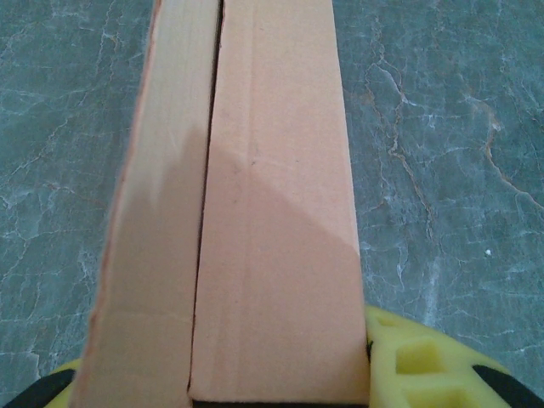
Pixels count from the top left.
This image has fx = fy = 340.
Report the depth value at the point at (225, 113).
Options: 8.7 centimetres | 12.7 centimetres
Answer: 8.7 centimetres
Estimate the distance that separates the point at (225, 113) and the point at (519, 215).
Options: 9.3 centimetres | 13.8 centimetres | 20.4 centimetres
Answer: 20.4 centimetres
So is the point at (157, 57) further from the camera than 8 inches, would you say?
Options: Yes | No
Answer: No
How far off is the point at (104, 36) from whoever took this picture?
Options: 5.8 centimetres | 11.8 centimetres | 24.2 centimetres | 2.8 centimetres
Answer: 24.2 centimetres
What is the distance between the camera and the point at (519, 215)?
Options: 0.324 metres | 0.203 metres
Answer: 0.203 metres
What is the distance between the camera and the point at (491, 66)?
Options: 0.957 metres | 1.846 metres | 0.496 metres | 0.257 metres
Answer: 0.257 metres
